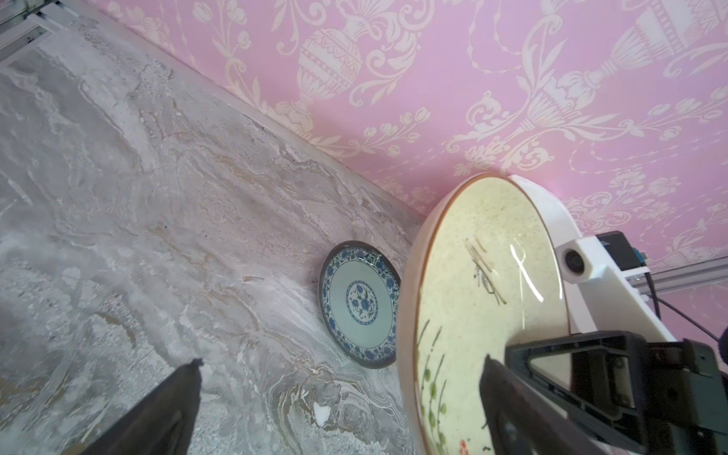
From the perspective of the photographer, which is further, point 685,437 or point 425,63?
point 425,63

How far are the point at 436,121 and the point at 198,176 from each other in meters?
0.340

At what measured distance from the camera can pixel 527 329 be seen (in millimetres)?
234

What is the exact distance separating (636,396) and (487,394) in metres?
0.177

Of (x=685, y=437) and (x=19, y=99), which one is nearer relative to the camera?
(x=685, y=437)

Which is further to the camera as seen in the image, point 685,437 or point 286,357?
point 286,357

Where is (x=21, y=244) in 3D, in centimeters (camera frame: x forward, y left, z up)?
(20.1, 26.0, -1.2)

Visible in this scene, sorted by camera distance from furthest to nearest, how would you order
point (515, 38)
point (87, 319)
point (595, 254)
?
point (515, 38), point (595, 254), point (87, 319)

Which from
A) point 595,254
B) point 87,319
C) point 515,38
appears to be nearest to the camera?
point 87,319

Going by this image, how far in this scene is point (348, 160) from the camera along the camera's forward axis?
1.674ft

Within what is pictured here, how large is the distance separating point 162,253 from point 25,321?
3.76 inches

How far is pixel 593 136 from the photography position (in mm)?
462

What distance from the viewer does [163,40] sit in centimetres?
35.6

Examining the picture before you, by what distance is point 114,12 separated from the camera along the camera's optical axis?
0.330m

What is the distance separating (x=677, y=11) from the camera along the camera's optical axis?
333mm

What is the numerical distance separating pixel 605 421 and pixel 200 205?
371mm

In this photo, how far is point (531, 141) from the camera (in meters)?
0.473

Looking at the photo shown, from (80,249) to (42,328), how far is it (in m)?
0.059

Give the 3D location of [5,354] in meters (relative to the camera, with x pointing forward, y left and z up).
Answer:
(0.179, 0.238, -0.079)

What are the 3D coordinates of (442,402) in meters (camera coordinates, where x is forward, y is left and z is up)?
(0.176, -0.043, -0.092)

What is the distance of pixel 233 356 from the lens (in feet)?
0.886

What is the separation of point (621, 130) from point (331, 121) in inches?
16.80

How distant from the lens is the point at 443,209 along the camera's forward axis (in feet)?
0.551
